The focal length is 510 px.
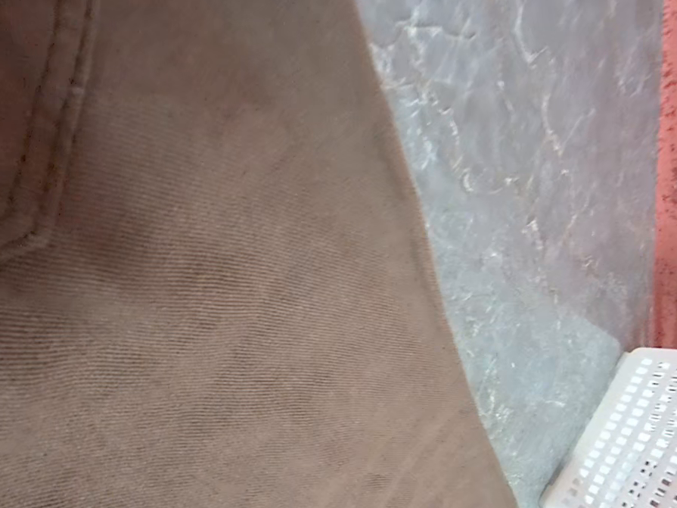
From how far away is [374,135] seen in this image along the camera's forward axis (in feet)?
0.671

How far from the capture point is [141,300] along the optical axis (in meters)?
0.127

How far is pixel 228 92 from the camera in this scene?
0.139 m

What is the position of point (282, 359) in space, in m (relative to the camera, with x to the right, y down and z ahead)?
(-0.020, 0.034, 0.178)

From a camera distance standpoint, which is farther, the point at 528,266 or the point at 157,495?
the point at 528,266

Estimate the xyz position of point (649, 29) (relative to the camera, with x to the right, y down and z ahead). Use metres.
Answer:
(0.182, -0.128, 0.409)

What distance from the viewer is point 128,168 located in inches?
4.66

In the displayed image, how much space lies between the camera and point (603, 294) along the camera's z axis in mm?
516

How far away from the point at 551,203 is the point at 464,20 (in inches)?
6.42

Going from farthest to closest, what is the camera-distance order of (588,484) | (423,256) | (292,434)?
(588,484) → (423,256) → (292,434)

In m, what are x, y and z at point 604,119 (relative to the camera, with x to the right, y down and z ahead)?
(0.156, -0.076, 0.396)

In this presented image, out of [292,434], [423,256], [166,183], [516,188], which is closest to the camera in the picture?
[166,183]

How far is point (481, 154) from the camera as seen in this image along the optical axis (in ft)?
0.927

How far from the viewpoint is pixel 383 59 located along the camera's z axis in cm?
20.5

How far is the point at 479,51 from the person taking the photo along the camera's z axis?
0.839ft

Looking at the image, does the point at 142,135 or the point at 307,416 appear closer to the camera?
the point at 142,135

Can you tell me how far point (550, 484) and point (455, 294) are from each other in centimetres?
37.8

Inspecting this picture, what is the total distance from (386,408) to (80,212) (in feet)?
0.615

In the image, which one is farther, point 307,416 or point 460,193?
point 460,193

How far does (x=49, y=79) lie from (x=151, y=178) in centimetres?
3.2

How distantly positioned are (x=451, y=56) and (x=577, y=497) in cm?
47.2

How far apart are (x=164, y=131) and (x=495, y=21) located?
0.181 m

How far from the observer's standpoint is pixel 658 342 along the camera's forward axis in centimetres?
75.7
